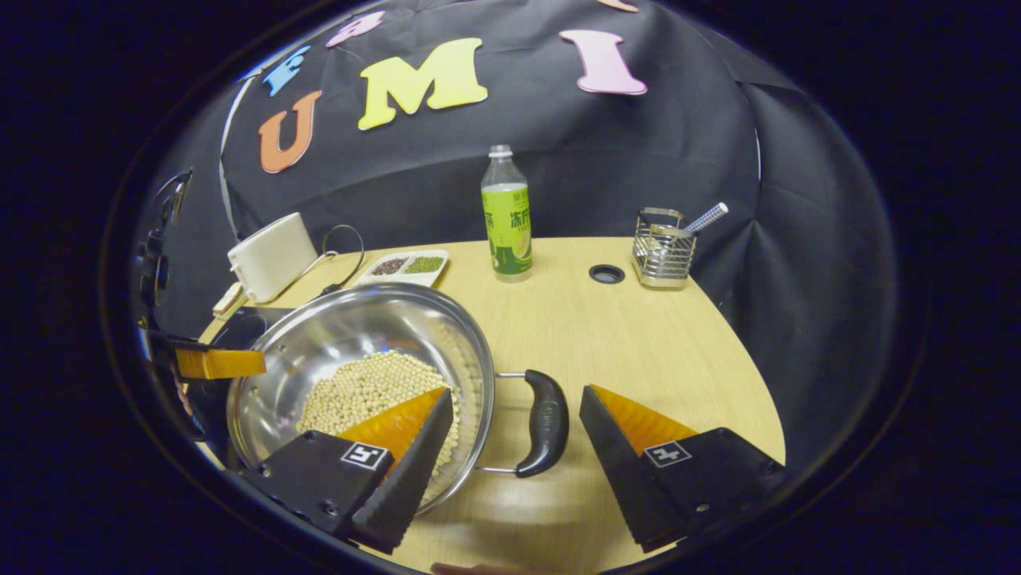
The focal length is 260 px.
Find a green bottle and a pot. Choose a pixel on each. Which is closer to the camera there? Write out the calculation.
Green bottle: at (505, 184), depth ≈ 29.9 cm
Pot: at (373, 318), depth ≈ 25.5 cm
Comparison: 25.5 < 29.9
Closer to the camera: pot
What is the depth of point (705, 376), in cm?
19.6
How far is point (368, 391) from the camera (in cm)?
20.8
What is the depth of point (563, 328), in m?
0.288
